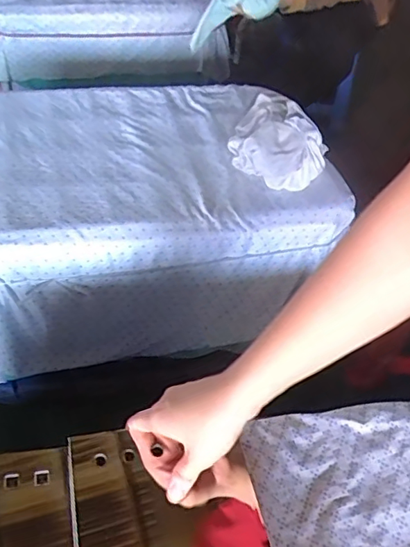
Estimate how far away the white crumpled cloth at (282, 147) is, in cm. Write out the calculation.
Edges: (240, 120), (323, 170)
Real size ≈ 15.3 cm
Size in the image = √((323 − 240)² + (170 − 120)²) = 97 px
Focal length ≈ 520 px
Depth = focal length × real size / size in the image = 520 × 15.3 / 97 = 82.0 cm
